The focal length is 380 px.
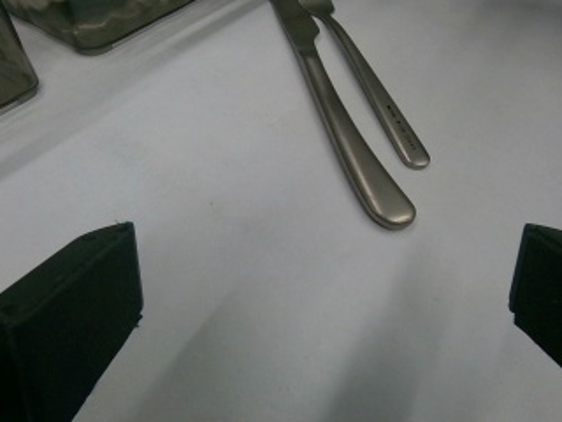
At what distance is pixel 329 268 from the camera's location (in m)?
0.138

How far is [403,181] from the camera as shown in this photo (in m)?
0.166

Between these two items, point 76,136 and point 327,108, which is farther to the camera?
point 327,108

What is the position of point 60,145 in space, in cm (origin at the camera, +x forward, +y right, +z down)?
(15.9, -9.1, -2.7)

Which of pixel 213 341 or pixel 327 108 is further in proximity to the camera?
pixel 327 108

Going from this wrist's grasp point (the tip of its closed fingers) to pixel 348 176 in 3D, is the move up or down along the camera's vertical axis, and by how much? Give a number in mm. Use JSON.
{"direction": "up", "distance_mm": 22}

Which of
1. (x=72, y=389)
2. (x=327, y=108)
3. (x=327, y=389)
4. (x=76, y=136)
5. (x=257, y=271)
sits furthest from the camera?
(x=327, y=108)

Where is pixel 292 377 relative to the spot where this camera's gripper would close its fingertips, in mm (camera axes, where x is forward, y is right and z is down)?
(2, -9, 43)

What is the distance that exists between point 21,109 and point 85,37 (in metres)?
0.048

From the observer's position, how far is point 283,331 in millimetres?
123

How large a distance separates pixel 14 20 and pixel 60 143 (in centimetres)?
10.1

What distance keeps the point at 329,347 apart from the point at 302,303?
0.017 meters

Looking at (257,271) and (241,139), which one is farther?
(241,139)

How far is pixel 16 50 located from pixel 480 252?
20.5 cm

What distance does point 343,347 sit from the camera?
12.2 cm

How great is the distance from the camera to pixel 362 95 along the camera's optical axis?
19.8 centimetres

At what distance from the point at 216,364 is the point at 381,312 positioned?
0.057 meters

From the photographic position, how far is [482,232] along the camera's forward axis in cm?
15.4

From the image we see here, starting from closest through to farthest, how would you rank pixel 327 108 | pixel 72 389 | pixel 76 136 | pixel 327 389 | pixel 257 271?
pixel 72 389 < pixel 327 389 < pixel 257 271 < pixel 76 136 < pixel 327 108

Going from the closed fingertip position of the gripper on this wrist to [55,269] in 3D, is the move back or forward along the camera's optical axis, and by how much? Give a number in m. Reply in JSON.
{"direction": "back", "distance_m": 0.049}

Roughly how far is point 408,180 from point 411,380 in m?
0.085

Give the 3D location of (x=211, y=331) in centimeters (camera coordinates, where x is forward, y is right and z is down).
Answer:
(12.1, -2.2, 3.8)

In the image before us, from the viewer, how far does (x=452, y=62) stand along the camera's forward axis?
22.8 centimetres

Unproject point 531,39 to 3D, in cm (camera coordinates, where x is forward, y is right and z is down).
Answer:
(25.6, 17.3, -11.8)

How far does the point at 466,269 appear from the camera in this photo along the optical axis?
0.143 metres

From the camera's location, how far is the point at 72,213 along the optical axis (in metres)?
0.141

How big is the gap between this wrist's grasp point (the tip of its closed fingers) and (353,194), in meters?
0.051
